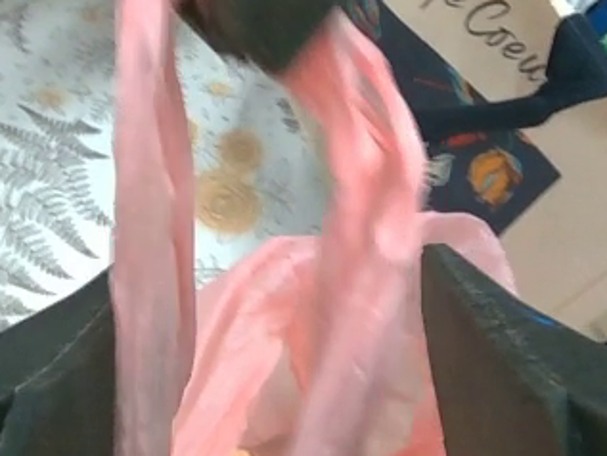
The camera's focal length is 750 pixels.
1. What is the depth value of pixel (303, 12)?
8.6 cm
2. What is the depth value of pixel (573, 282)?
35.2 cm
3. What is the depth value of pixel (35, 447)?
7.6 cm
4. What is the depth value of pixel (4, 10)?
46.8 cm
